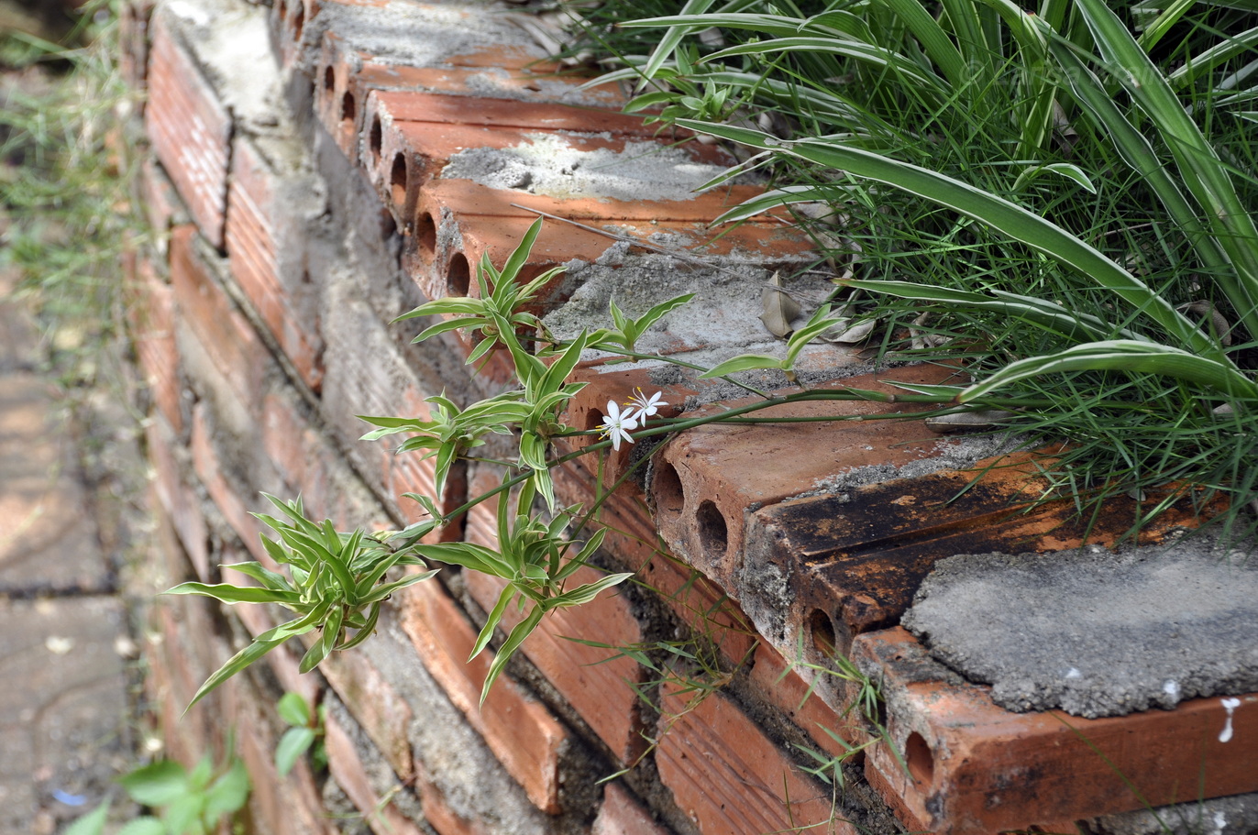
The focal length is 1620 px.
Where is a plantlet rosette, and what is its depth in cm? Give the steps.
Position in the image: (314, 587)
Opposite edges: (188, 706), (435, 524)
Size in the image = sqrt((435 - 188)^2 + (706 - 524)^2) = 307 px
True size: about 10.2 cm
Distance = focal length * true size / size in the image = 1620 * 10.2 / 307 = 53.8 cm
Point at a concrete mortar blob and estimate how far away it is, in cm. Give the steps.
Position in the image: (585, 169)
Opposite edges: (449, 164), (719, 174)
Size in the image = sqrt((719 - 449)^2 + (174 - 164)^2) = 270 px
True size: about 11.7 cm
Distance = focal length * true size / size in the image = 1620 * 11.7 / 270 = 70.2 cm
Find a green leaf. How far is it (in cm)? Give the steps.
Position in the image: (984, 214)
Opposite edges: (678, 120), (1221, 354)
Size in the image = sqrt((1221 - 678)^2 + (354 - 120)^2) = 591 px
True size: about 20.1 cm
Distance = focal length * true size / size in the image = 1620 * 20.1 / 591 = 55.1 cm
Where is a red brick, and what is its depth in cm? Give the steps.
Position in the image: (909, 538)
Opposite edges: (743, 587), (1210, 508)
Size in the image = sqrt((1210 - 743)^2 + (587 - 508)^2) = 474 px
True size: about 15.2 cm
Distance = focal length * true size / size in the image = 1620 * 15.2 / 474 = 51.9 cm
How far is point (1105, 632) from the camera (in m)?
0.488
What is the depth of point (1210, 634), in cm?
48.9
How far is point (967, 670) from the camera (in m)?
0.477
